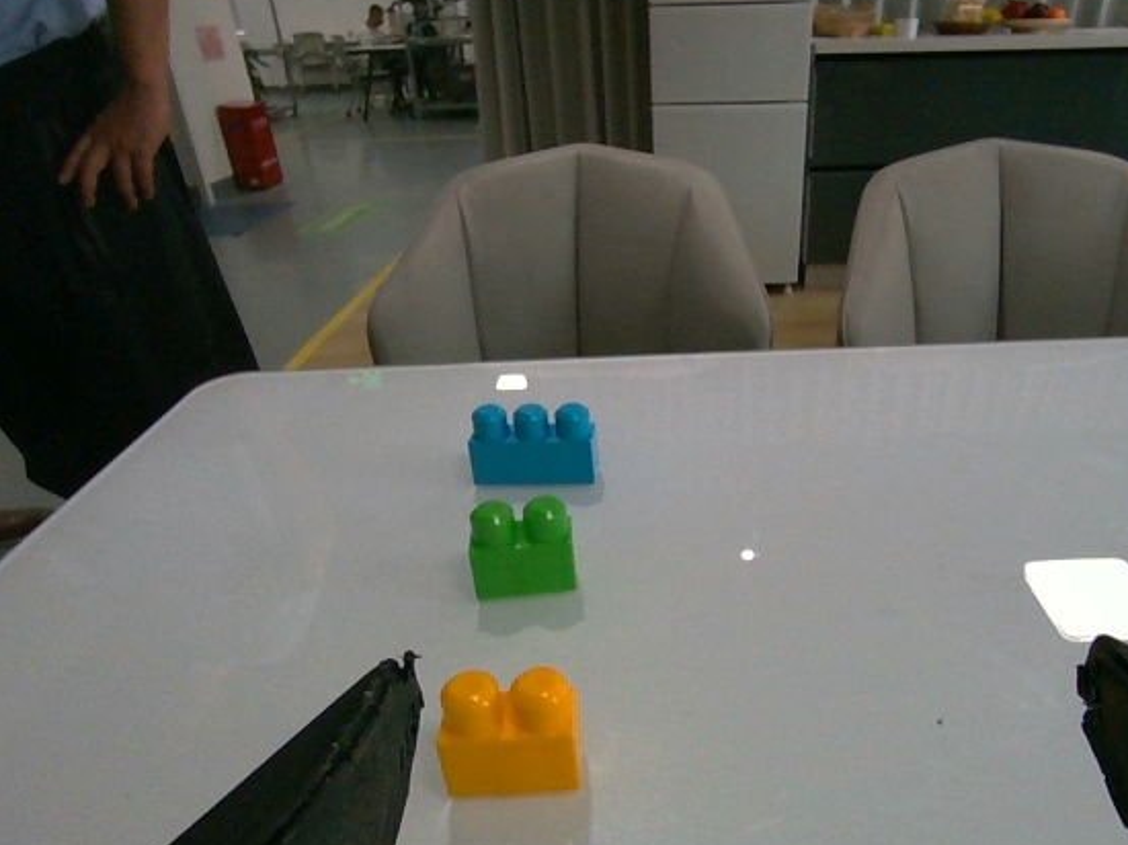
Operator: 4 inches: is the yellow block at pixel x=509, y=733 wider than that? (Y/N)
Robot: N
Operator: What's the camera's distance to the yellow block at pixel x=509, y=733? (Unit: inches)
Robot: 14.5 inches
